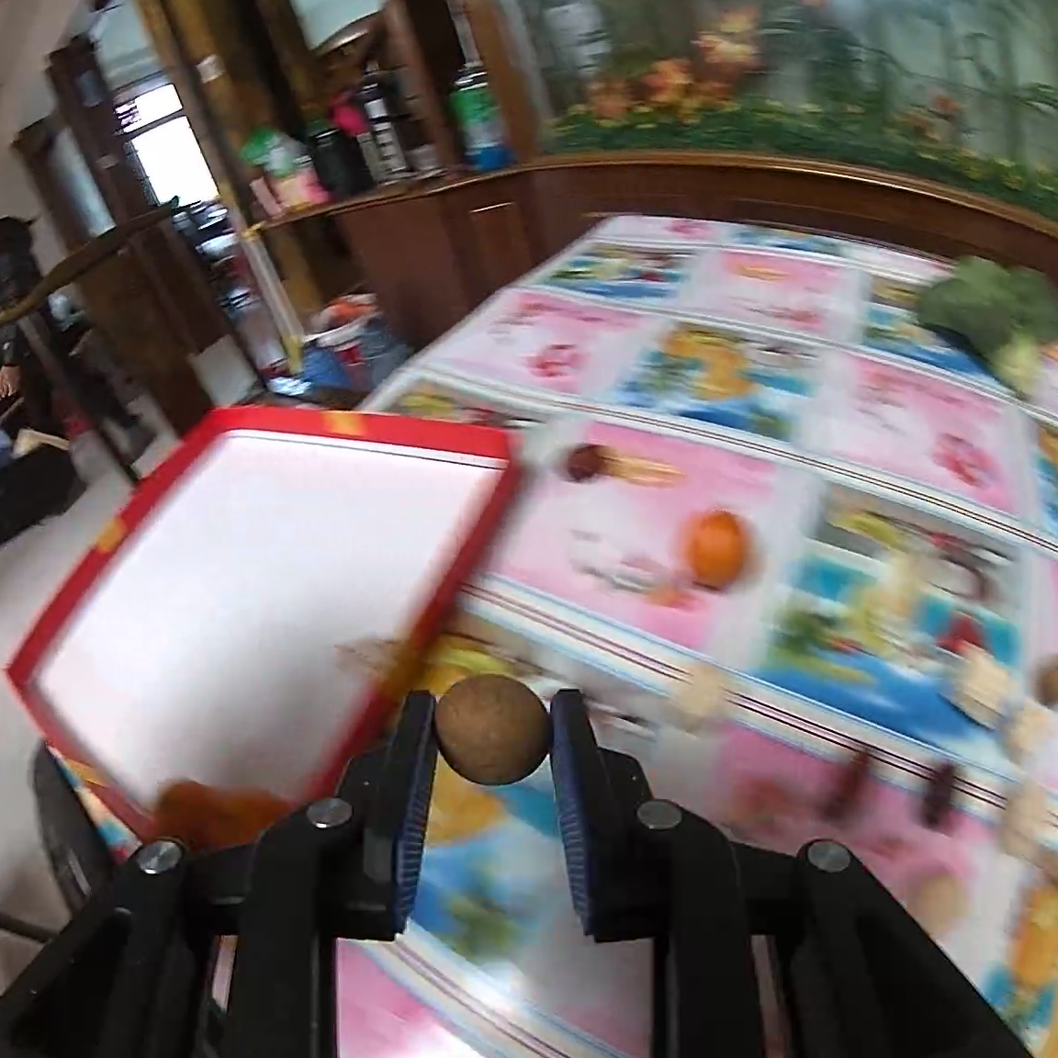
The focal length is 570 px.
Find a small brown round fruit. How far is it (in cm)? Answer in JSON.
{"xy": [493, 728], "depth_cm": 10.9}
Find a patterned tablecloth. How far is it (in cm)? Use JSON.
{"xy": [908, 403], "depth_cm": 28.3}
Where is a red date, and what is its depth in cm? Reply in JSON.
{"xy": [585, 461], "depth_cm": 30.0}
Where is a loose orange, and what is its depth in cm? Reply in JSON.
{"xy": [716, 547], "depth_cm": 22.3}
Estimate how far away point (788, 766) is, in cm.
18.0
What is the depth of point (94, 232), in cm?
294.1
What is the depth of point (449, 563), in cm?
25.2
